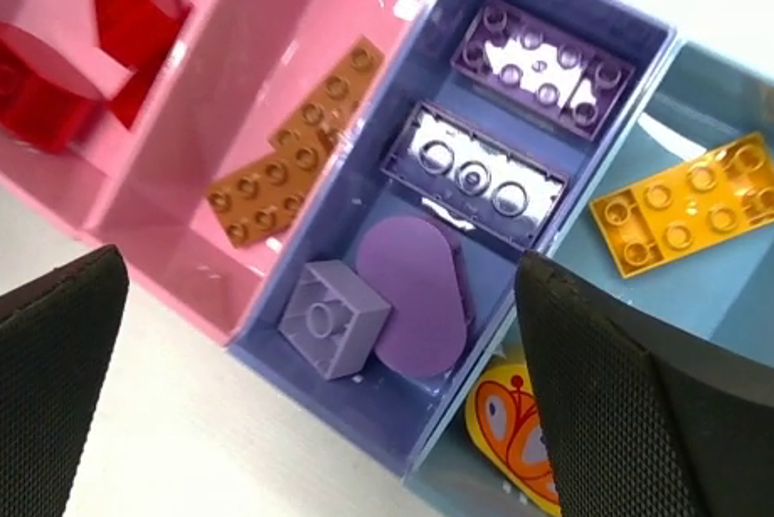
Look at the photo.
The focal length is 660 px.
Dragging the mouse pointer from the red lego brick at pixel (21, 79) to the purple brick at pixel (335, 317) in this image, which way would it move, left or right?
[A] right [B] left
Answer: A
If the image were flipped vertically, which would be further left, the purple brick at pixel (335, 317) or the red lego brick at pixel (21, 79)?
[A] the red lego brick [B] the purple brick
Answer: A
